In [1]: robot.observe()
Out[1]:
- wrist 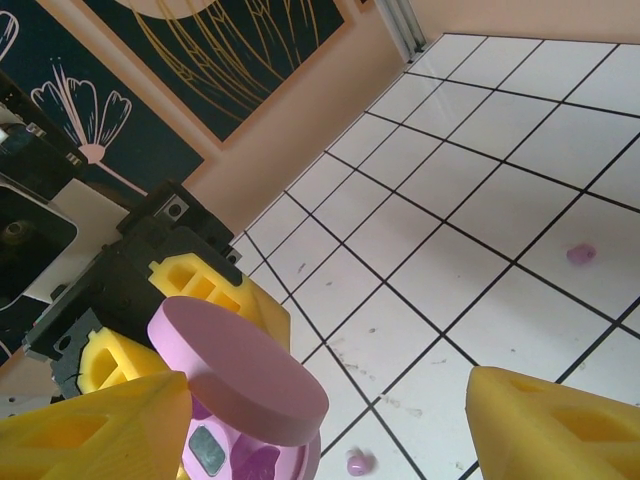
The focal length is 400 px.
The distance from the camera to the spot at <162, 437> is 0.08 m.
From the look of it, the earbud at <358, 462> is 0.35 m from the camera.
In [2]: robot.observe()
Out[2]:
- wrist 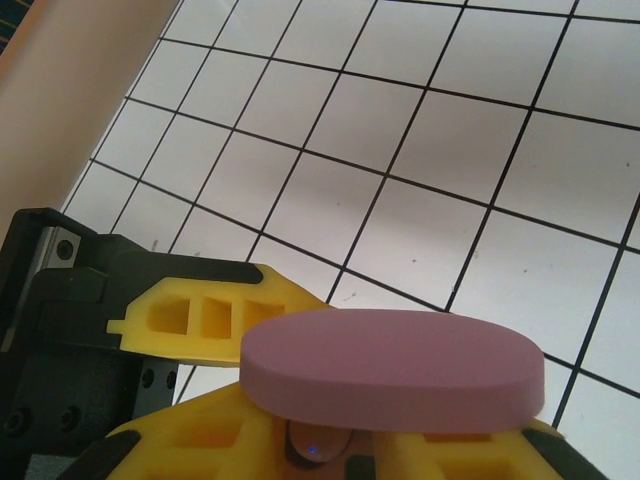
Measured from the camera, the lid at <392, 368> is 0.07 m away.
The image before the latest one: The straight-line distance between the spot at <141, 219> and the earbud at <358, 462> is 0.30 m.
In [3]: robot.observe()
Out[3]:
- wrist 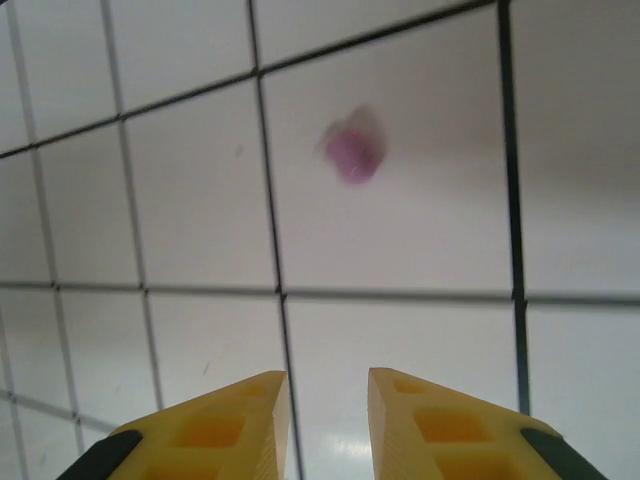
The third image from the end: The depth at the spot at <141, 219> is 0.17 m.
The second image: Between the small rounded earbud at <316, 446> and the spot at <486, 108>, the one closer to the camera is the small rounded earbud at <316, 446>.
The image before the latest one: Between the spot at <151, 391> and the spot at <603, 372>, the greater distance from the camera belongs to the spot at <603, 372>.
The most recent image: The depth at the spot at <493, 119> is 0.13 m.
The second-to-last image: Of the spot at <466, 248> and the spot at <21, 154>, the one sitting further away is the spot at <21, 154>.
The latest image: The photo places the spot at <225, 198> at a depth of 0.19 m.
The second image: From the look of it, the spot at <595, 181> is 0.32 m from the camera.
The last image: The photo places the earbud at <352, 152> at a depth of 0.15 m.
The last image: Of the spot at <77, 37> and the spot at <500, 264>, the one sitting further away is the spot at <77, 37>.
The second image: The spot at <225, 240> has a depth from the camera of 0.43 m.
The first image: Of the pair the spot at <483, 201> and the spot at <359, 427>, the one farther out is the spot at <483, 201>.
